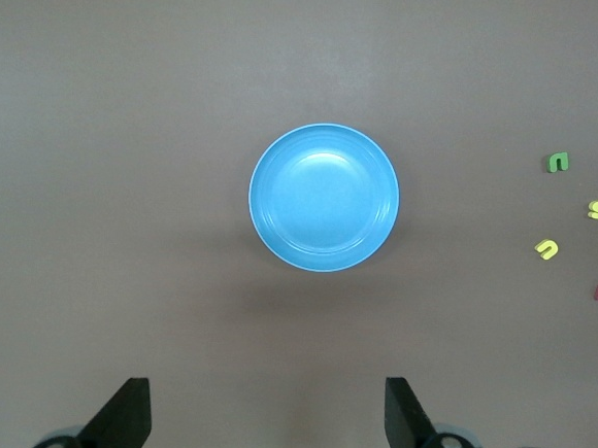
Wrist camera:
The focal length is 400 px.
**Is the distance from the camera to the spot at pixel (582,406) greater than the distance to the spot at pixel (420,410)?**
yep

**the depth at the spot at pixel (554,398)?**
around 59.9cm

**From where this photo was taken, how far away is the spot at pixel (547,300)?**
around 57.0cm

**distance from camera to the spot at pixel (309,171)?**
around 54.1cm

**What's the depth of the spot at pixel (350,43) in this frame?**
around 51.3cm

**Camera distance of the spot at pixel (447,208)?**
around 54.9cm

